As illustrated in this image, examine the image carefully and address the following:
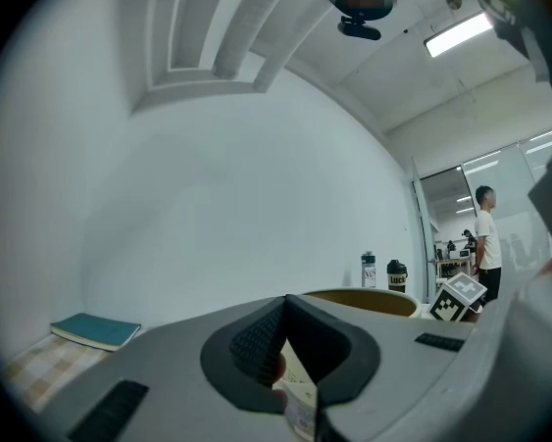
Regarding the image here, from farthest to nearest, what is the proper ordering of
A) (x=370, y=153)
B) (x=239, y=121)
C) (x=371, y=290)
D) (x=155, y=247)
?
1. (x=370, y=153)
2. (x=239, y=121)
3. (x=155, y=247)
4. (x=371, y=290)

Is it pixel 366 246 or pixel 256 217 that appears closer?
pixel 256 217

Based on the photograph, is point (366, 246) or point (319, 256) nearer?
point (319, 256)

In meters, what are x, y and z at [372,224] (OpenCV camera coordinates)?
(0.695, 0.030, 0.942)

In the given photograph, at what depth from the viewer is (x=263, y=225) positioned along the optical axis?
550 millimetres

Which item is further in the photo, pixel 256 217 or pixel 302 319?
pixel 256 217

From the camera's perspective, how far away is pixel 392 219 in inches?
46.32

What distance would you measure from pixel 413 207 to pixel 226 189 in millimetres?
2647

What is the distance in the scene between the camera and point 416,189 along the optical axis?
1895mm

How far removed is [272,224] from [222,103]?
2.001ft

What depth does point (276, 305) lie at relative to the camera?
92mm

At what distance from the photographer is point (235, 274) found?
0.470m

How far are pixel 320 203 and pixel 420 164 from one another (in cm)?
263.5

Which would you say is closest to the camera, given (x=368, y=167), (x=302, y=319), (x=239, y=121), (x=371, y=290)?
(x=302, y=319)

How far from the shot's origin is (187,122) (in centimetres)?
47.9

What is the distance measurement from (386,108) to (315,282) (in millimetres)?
3090

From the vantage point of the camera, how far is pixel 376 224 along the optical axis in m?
0.975

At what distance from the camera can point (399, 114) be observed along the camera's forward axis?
1774 millimetres

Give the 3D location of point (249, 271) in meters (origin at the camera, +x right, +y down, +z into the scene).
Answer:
(-0.092, 0.175, 0.493)

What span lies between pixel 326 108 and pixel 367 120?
64.39 inches

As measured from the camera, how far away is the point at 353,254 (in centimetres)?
77.4

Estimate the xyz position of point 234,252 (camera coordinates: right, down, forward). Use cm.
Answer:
(-13.8, 10.5, 48.4)

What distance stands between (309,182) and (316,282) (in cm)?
47.9
